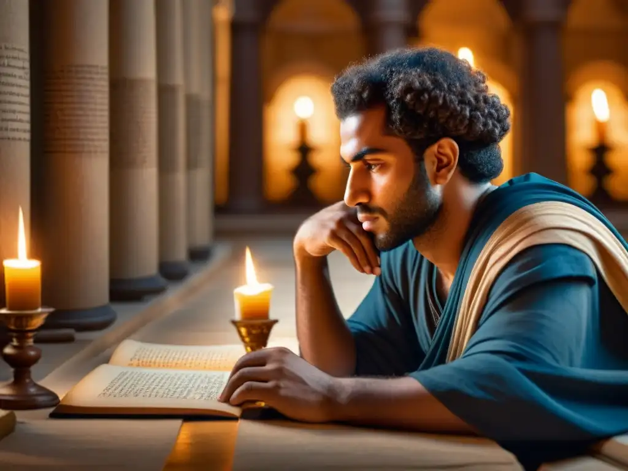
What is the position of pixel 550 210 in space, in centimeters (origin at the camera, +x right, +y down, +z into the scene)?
(68, -7, 291)

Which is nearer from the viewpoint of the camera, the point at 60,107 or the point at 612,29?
the point at 60,107

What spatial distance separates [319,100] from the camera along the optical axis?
749 inches

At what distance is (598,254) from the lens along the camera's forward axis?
286 cm

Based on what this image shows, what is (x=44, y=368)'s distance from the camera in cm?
458

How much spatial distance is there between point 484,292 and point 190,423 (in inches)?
36.3

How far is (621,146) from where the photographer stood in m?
18.6

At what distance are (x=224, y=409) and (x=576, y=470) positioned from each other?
99 cm

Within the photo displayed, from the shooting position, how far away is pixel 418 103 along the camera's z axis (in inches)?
115

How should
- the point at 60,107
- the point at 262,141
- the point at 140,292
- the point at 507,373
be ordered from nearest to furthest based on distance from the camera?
the point at 507,373
the point at 60,107
the point at 140,292
the point at 262,141

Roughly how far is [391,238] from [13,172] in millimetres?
2632

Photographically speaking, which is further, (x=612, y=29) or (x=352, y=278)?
(x=612, y=29)

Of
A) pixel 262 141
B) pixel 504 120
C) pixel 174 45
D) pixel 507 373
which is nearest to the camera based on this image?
pixel 507 373

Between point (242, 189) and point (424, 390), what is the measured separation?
13.6m

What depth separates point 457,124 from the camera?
3.01 meters

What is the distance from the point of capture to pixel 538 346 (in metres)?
2.58

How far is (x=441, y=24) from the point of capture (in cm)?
1894

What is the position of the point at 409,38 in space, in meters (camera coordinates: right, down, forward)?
(1.68, -3.45, 17.72)

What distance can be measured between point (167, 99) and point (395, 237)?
6.28m

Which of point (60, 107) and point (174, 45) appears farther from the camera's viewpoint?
point (174, 45)

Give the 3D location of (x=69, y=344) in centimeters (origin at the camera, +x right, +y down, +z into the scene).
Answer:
(-129, 58, 532)

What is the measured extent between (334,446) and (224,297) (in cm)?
577

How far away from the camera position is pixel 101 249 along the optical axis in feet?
19.8
